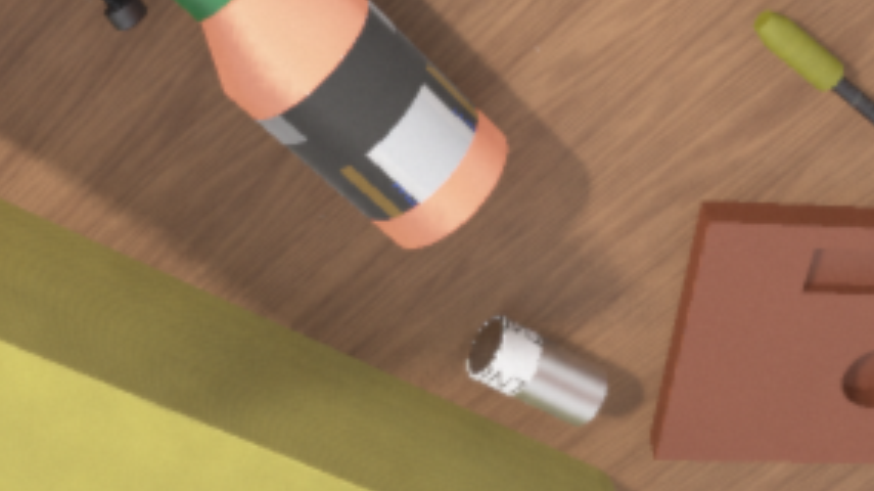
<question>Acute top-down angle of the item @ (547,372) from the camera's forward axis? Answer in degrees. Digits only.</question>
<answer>55</answer>
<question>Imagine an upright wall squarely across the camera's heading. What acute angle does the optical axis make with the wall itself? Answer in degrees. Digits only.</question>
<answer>37</answer>
